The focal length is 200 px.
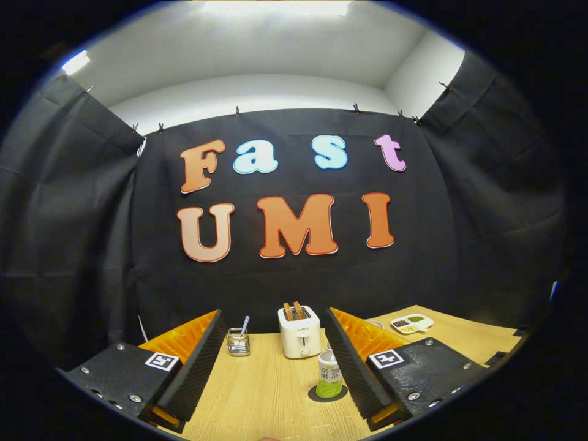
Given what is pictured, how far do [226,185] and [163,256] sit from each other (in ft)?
1.576

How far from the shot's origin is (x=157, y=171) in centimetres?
87.1

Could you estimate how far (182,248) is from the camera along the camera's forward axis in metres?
0.790

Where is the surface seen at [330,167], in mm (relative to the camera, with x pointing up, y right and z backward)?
(290, 177, -922)

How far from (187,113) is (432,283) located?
2300 millimetres

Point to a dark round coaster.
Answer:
(313,395)

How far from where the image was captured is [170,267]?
0.761 meters

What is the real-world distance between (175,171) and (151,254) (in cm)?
50.3

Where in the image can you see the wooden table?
(252, 398)

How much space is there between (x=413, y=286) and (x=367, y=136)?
958 mm

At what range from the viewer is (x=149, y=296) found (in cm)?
68.3

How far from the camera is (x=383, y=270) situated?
32.38 inches

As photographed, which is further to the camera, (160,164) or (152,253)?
(160,164)

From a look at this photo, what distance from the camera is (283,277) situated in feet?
2.556

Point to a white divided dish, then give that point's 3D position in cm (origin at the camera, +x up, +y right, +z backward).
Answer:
(411,323), at (-43.7, 46.7, -57.3)

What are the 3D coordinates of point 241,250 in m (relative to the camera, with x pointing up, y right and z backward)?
(-0.142, -0.214, -0.795)

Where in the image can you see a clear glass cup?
(238, 342)

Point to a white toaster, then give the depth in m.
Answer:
[299, 331], 0.477 m

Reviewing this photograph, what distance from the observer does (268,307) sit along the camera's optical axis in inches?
29.48

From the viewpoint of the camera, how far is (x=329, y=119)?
41.01 inches

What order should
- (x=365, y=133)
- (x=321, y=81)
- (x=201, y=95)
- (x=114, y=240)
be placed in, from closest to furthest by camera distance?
(x=114, y=240) → (x=365, y=133) → (x=201, y=95) → (x=321, y=81)

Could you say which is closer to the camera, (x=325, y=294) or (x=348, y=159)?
(x=325, y=294)
